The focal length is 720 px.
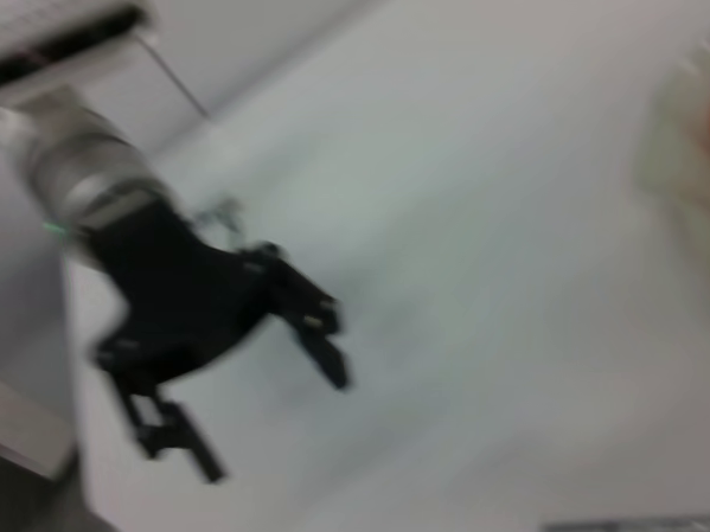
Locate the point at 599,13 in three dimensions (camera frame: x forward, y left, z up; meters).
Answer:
(0.582, -0.198, 0.204)

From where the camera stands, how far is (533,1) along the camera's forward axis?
0.64m

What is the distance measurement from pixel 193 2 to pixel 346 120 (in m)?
0.23

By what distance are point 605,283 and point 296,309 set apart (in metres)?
0.18

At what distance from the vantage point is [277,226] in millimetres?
606

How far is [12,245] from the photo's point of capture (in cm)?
82.7

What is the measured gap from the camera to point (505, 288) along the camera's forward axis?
442 millimetres

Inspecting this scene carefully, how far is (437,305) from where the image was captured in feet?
1.51

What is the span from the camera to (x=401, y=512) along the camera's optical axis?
1.242 feet

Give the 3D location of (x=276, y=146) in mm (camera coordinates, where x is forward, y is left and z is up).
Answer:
(696, 76, 116)

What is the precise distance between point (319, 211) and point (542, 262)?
0.21 metres

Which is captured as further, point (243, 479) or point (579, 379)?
point (243, 479)

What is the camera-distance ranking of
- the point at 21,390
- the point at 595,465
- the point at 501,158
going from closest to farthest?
the point at 595,465 → the point at 501,158 → the point at 21,390

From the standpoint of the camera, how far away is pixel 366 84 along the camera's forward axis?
0.69 metres

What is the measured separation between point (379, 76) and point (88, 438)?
40.9 centimetres

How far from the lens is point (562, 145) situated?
19.74 inches

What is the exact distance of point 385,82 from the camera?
67.5cm

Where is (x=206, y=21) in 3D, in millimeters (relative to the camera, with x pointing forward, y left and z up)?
(767, 156, 258)

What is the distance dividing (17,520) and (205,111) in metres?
0.77

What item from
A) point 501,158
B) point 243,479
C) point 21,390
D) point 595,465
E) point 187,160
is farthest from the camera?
point 21,390

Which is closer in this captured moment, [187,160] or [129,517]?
[129,517]

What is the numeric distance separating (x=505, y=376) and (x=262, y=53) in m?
0.54
